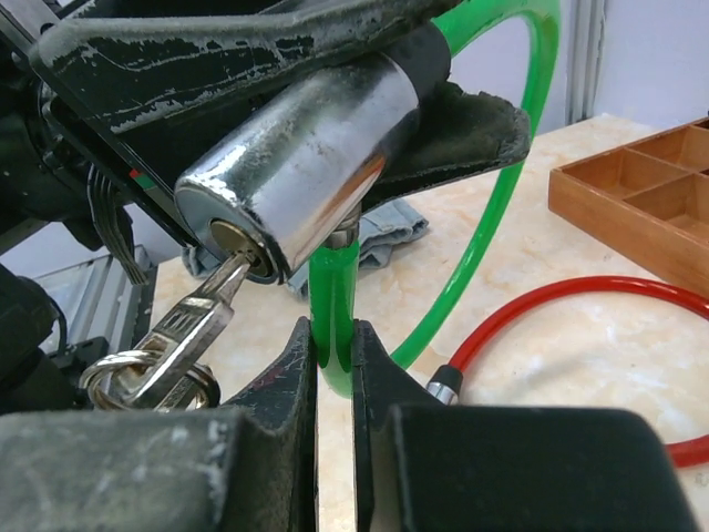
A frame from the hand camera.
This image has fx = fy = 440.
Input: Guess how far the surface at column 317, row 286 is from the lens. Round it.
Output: It's 4 in away.
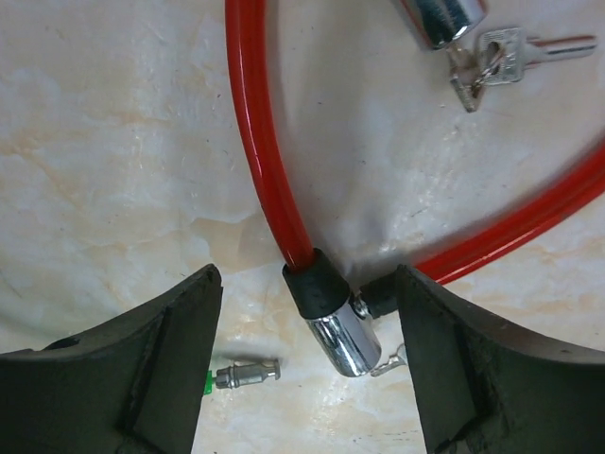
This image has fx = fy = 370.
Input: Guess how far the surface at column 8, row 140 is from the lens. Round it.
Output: It's 6 in away.
